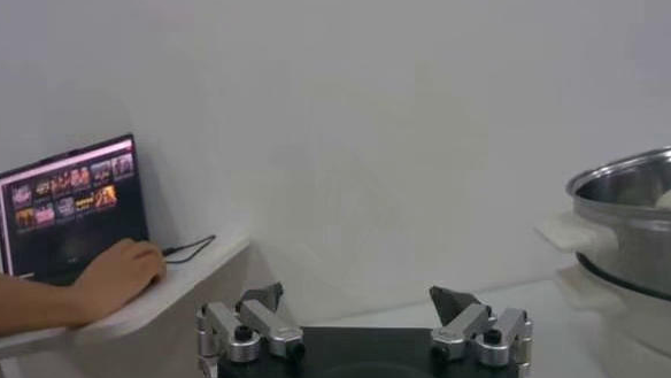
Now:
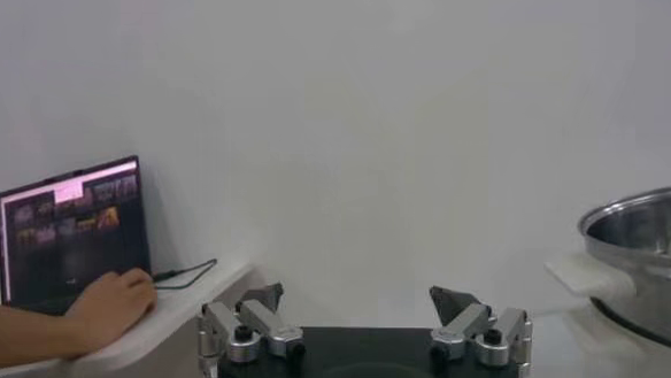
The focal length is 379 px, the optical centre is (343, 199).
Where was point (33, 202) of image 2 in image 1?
[31, 183]
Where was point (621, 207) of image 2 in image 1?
[608, 170]
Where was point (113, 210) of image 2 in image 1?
[110, 189]
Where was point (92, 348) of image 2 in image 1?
[96, 317]
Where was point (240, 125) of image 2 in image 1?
[234, 101]
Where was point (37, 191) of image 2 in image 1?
[34, 172]
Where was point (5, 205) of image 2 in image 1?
[2, 186]
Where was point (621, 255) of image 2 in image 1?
[605, 211]
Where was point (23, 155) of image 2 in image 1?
[17, 136]
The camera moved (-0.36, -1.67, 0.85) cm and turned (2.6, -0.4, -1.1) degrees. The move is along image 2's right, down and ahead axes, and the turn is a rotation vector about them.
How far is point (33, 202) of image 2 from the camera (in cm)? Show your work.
Same point in image 1: (31, 183)
Lens distortion: small
Corrected for the turn = (31, 183) rotated by (-2.6, 0.4, 1.1) degrees = (36, 194)
Parallax in y = 194 - 202 = -8 px, too small to triangulate
Estimated depth: about 76.4 cm
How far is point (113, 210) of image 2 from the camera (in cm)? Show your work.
Same point in image 1: (110, 189)
Lens distortion: small
Corrected for the turn = (110, 189) rotated by (-2.6, 0.4, 1.1) degrees = (114, 202)
Parallax in y = 202 - 210 = -8 px, too small to triangulate
Estimated depth: about 73.0 cm
